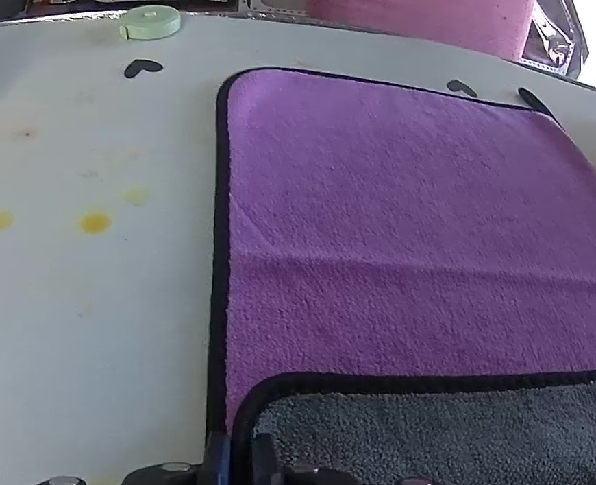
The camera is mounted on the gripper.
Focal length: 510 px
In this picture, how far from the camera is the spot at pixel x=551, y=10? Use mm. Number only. 1688
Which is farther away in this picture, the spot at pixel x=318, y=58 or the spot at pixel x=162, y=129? spot at pixel x=318, y=58
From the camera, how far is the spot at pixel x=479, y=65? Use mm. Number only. 457
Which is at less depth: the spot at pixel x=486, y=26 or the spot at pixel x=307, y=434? spot at pixel x=307, y=434
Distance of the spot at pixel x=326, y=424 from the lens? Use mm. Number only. 172
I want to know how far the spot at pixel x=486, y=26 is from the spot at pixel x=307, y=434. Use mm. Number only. 1671
